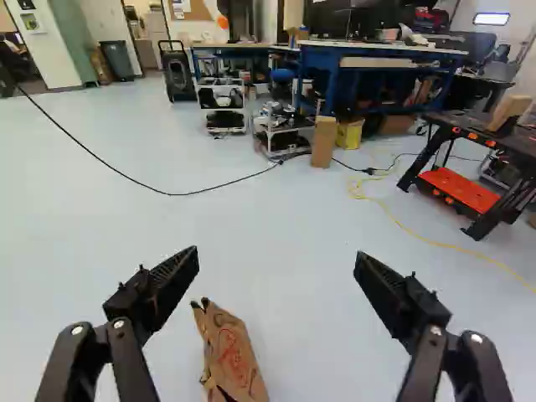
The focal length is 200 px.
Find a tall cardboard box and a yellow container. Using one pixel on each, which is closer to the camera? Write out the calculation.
Tall cardboard box: at (324, 141), depth ≈ 179.9 cm
Yellow container: at (351, 135), depth ≈ 218.9 cm
Depths: 179.9 < 218.9
Answer: tall cardboard box
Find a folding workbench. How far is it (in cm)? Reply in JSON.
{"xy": [486, 135], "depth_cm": 88.5}
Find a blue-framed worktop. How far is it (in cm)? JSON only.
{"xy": [377, 52], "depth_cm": 146.7}
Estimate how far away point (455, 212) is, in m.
1.514
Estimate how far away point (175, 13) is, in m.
4.322
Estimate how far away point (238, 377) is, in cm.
61.8
